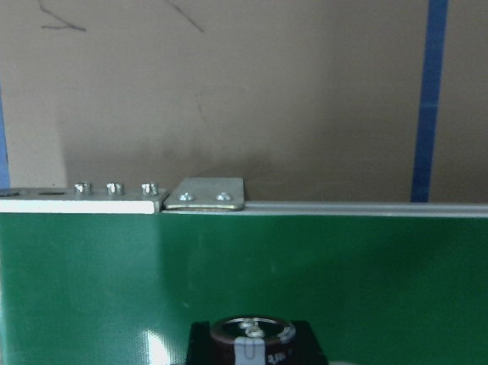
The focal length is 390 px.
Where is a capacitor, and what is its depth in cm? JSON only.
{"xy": [252, 358], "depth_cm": 12.5}
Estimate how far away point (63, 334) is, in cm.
17.5
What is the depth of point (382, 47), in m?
0.207
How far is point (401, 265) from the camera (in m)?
0.162
